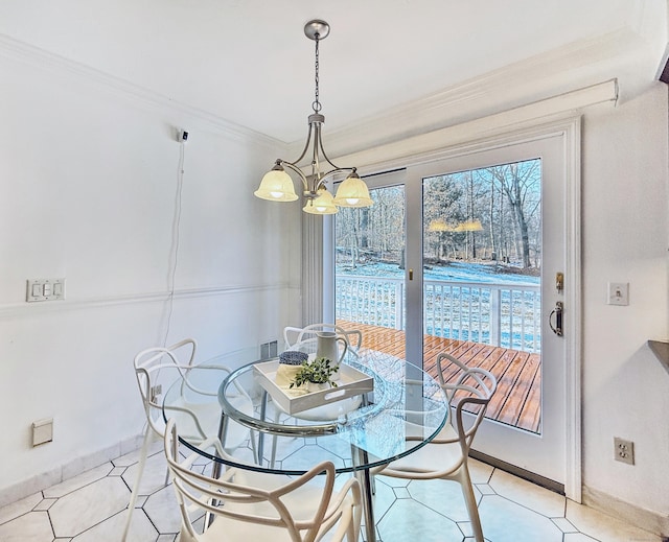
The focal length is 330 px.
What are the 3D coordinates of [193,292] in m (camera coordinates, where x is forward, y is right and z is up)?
(2.63, -1.11, -0.17)

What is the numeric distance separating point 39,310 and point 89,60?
1.47m

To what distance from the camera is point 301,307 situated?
10.7 ft

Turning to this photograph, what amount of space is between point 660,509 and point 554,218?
4.88 feet

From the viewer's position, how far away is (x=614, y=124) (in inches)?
66.8

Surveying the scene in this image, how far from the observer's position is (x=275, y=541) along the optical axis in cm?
101

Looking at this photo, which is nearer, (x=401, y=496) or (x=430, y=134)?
(x=401, y=496)

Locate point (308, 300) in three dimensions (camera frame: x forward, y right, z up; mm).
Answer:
(3182, -245, -280)

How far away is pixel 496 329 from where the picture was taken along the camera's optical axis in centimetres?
235

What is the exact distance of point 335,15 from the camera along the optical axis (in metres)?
1.55

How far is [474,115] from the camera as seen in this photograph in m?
2.16

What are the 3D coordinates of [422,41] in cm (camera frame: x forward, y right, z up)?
(173, 46, 119)

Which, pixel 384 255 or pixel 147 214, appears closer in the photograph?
pixel 147 214

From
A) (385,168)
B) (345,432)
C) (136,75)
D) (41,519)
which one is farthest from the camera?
(385,168)

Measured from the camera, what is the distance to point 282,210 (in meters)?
3.32

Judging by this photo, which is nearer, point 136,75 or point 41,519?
point 41,519

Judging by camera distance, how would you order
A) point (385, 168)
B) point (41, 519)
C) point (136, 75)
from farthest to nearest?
1. point (385, 168)
2. point (136, 75)
3. point (41, 519)

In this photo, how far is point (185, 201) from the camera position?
257 centimetres

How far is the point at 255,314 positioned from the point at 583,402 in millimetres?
2465

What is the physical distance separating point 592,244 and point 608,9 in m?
1.08

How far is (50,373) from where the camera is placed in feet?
6.34

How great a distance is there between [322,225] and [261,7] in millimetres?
1788

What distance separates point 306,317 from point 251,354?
102 centimetres
